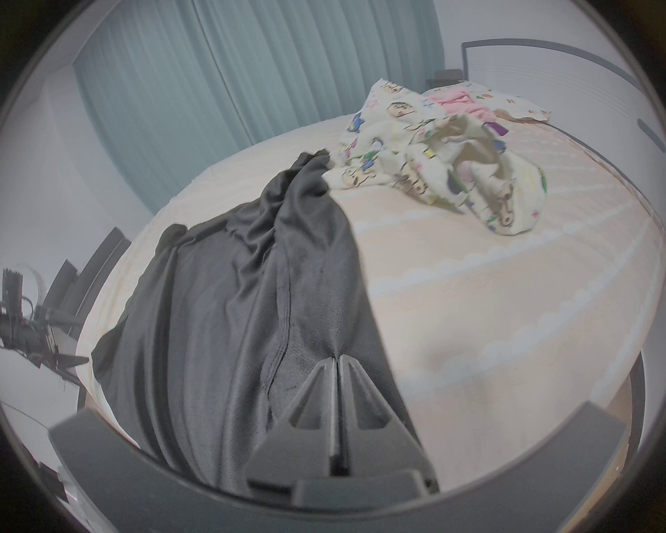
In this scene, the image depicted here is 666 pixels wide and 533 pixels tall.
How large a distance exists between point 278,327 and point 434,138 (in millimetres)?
252

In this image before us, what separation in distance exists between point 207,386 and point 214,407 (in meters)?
0.020

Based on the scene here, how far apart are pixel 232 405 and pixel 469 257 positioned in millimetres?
226

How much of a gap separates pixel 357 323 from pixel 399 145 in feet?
0.752

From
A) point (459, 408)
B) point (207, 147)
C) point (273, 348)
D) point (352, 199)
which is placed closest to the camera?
point (459, 408)

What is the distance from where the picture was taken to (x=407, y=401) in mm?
87

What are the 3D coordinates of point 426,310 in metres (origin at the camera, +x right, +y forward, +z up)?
(0.068, 0.119, -0.031)

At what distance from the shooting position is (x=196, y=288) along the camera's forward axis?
0.197 meters

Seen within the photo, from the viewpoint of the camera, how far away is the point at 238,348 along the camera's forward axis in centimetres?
13.3

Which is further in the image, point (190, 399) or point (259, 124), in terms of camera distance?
point (259, 124)

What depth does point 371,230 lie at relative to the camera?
185 mm

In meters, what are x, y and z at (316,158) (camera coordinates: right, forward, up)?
(-0.026, 0.269, 0.180)

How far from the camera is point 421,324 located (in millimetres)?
114

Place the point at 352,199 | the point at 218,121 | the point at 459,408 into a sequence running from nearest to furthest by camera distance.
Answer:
the point at 459,408
the point at 352,199
the point at 218,121

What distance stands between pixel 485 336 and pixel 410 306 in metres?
0.058

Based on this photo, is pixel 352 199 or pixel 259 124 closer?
pixel 352 199

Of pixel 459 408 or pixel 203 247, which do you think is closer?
pixel 459 408

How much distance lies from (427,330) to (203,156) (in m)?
2.010

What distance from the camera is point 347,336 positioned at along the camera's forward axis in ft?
0.363

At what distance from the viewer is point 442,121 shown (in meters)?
0.139

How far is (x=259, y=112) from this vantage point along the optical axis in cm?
108.1

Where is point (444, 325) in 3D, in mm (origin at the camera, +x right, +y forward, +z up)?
(77, 108, -40)

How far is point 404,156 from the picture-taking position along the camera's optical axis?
173 millimetres
